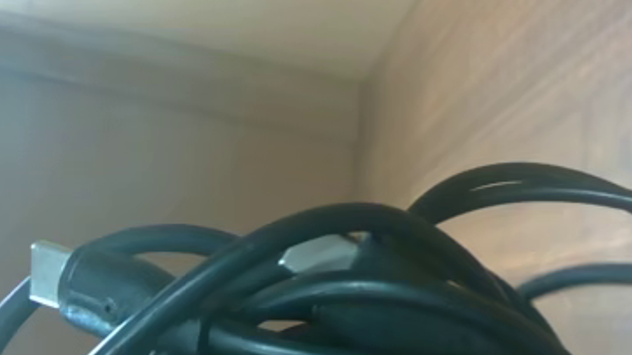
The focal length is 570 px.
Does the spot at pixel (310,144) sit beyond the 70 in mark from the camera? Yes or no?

No.

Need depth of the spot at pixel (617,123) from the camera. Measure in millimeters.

Around 321 mm.

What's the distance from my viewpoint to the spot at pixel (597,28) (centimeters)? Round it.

Around 35 cm.

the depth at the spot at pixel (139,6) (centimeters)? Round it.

Around 88 cm.

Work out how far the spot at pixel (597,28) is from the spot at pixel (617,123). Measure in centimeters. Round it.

Around 7 cm.

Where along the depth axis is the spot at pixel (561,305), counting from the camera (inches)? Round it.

Around 14 in.

